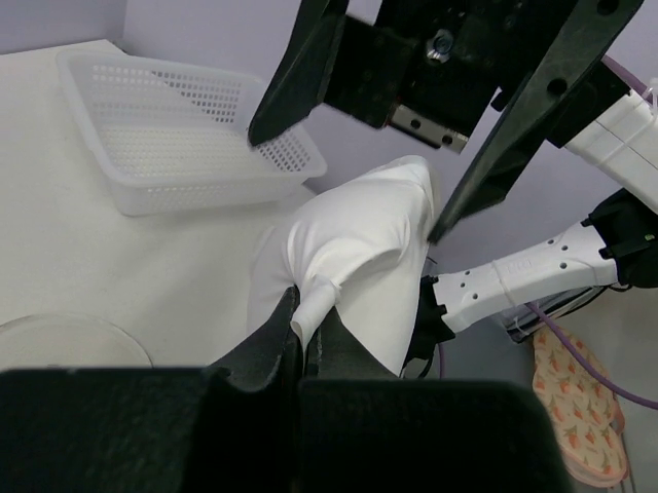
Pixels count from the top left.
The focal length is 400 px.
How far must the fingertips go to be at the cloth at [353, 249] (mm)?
26
